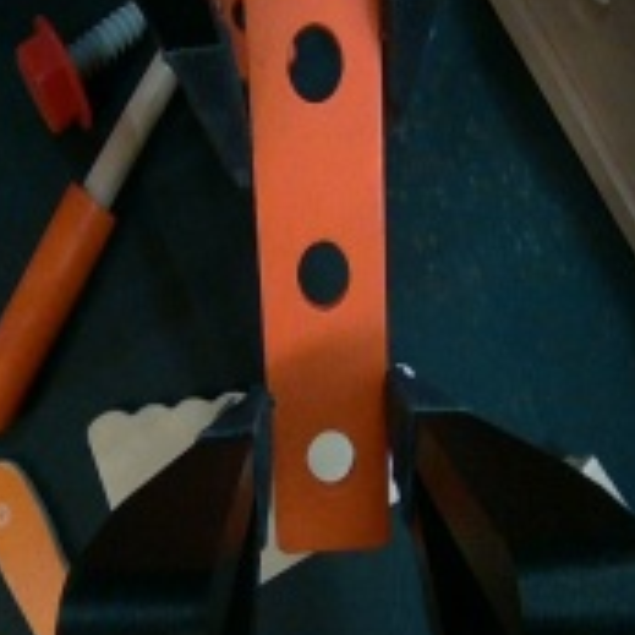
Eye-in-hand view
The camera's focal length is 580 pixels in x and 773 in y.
> depth from camera for the point at (x=31, y=523)
In cm, please. Number only.
21.0
> Let me know the depth of the point at (x=27, y=545). In cm, please. Number only.
20.9
> In this image, which is closer: the point at (x=207, y=280) or the point at (x=163, y=519)?
point at (x=163, y=519)
> the point at (x=504, y=567) vs the point at (x=174, y=163), which is further away
point at (x=174, y=163)
> please estimate depth for the point at (x=170, y=214)
In cm, please. Number only.
22.5
> Estimate the true distance between the point at (x=31, y=523) and the point at (x=27, y=545). In cm, please. Number only.
0.6
